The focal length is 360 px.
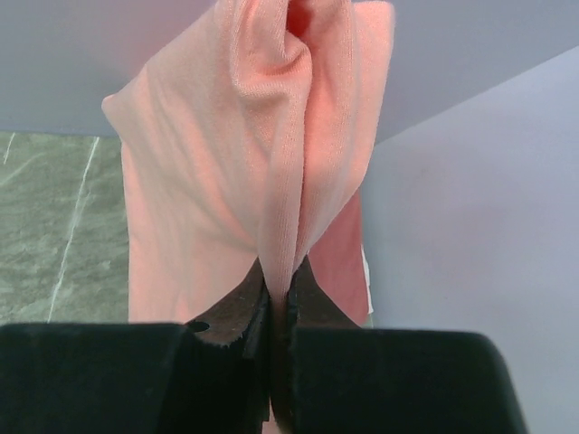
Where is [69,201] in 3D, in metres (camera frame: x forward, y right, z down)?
(0.339, -0.219, -0.013)

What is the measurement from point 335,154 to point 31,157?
1.135ft

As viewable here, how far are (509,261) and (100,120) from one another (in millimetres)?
425

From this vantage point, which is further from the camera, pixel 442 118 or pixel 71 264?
pixel 442 118

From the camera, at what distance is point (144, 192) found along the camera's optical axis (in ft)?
0.832

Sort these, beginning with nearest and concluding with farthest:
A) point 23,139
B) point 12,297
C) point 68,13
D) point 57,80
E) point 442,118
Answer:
point 68,13 → point 57,80 → point 12,297 → point 23,139 → point 442,118

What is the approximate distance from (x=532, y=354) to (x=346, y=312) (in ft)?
0.625

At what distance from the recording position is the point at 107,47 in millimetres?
227

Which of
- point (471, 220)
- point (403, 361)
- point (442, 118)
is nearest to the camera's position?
point (403, 361)

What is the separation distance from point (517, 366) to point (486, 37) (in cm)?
31.3

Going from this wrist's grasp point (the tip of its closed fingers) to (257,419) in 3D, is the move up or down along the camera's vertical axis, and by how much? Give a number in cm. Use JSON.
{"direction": "down", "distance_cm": 2.5}

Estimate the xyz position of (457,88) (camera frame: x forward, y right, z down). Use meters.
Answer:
(0.358, 0.163, -0.129)

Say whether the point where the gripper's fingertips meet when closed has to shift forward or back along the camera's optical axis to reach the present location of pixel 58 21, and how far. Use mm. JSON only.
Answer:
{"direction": "forward", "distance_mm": 49}

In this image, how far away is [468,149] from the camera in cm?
39.5

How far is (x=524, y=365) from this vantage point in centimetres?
35.2

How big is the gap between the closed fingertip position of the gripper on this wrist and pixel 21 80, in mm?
246

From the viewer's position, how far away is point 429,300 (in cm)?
44.6

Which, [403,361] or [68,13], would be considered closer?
[403,361]

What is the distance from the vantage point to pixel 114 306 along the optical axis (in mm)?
344

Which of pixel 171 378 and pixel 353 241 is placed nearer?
pixel 171 378

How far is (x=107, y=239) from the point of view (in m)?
0.350

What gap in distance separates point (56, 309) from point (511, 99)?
480 millimetres

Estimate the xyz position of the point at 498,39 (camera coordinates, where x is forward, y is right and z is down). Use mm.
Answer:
(273, 157, -136)

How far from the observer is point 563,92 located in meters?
0.314

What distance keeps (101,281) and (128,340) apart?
1.176 feet

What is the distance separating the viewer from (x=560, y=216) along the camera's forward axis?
12.58 inches

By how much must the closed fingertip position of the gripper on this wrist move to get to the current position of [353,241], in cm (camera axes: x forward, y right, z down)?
(29.8, 7.6, 1.5)
